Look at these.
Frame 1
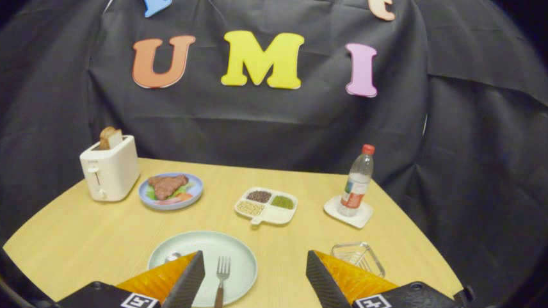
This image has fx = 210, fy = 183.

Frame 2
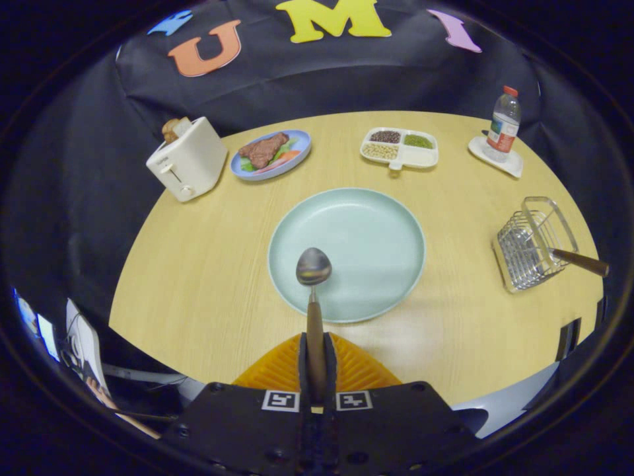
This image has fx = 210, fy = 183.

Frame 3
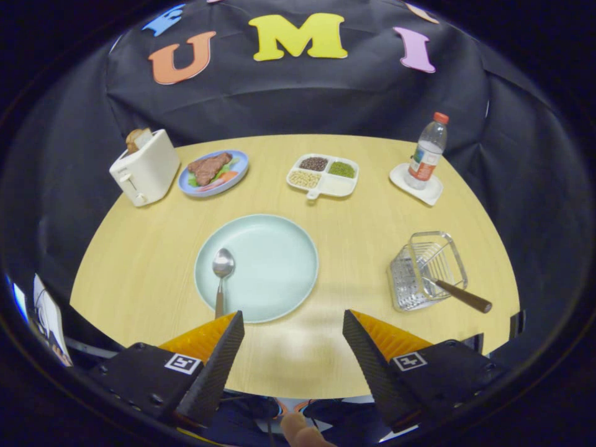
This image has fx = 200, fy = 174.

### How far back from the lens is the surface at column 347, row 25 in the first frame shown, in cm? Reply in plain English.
Along the camera's viewing axis, the surface at column 347, row 25 in the first frame shown is 77.3 cm out.

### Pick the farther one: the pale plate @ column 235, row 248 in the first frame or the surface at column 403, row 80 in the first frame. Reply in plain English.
Ranking the pale plate @ column 235, row 248 in the first frame and the surface at column 403, row 80 in the first frame by depth, the farther comes out as the surface at column 403, row 80 in the first frame.

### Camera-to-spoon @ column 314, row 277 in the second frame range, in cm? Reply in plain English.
The distance from the camera to the spoon @ column 314, row 277 in the second frame is 20.3 cm.

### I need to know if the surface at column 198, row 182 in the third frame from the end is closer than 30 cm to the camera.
no

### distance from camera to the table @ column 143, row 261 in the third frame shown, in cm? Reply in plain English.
The table @ column 143, row 261 in the third frame shown is at a depth of 32.8 cm.

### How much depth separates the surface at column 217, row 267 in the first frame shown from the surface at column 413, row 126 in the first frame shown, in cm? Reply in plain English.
The distance from the camera to the surface at column 413, row 126 in the first frame shown exceeds that to the surface at column 217, row 267 in the first frame shown by 56.7 cm.

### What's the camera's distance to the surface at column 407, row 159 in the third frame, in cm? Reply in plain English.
The camera is separated from the surface at column 407, row 159 in the third frame by 54.5 cm.

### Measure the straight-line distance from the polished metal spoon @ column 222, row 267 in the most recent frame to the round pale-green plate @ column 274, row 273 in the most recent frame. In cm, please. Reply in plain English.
distance from the polished metal spoon @ column 222, row 267 in the most recent frame to the round pale-green plate @ column 274, row 273 in the most recent frame is roughly 8.7 cm

